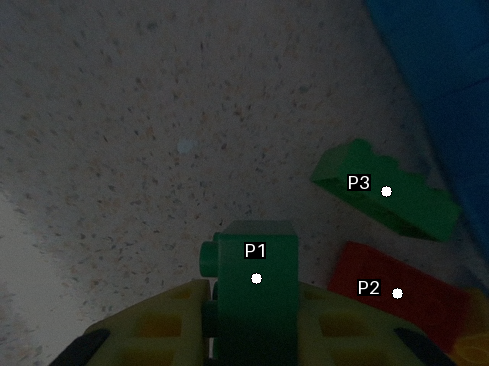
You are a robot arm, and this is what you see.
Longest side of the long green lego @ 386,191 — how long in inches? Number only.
2.8

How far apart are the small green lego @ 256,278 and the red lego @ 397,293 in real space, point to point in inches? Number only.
4.2

